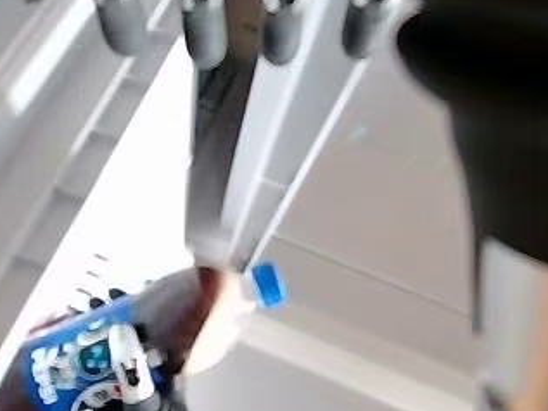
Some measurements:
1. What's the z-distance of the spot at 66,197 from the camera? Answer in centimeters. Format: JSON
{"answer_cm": 20.0}
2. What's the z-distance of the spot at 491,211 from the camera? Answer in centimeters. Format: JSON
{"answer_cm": 7.2}
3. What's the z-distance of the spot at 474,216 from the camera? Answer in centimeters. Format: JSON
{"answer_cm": 7.8}
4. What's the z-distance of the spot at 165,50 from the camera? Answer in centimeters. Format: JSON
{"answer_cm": 23.7}
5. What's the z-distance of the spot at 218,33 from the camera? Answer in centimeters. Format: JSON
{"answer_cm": 17.4}
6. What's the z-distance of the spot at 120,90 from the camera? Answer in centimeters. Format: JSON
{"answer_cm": 22.6}
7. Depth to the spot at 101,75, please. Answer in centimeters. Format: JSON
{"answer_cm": 22.9}
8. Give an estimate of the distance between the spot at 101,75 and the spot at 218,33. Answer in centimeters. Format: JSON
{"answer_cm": 7.7}
